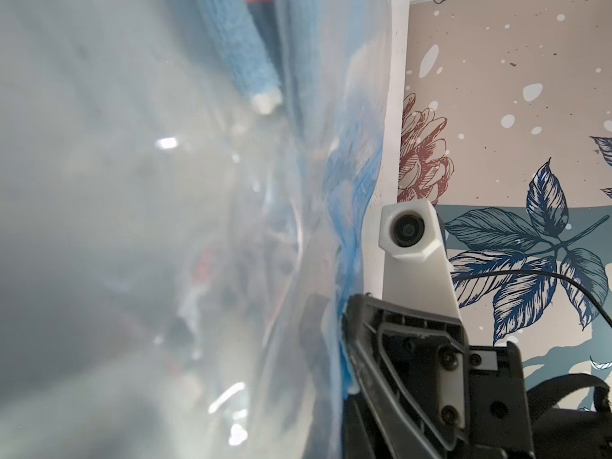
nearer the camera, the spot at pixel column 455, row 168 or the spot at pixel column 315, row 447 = the spot at pixel column 315, row 447
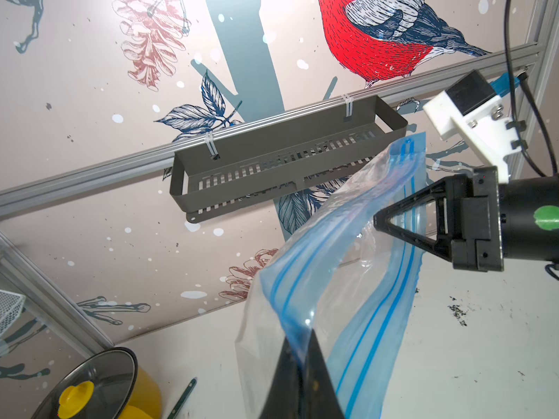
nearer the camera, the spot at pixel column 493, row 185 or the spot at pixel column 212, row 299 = the spot at pixel column 493, row 185
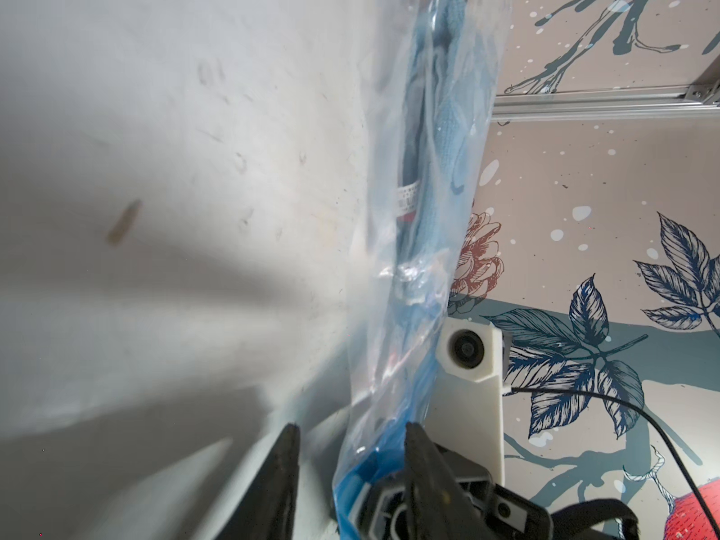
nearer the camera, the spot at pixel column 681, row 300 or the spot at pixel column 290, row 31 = the spot at pixel column 290, row 31
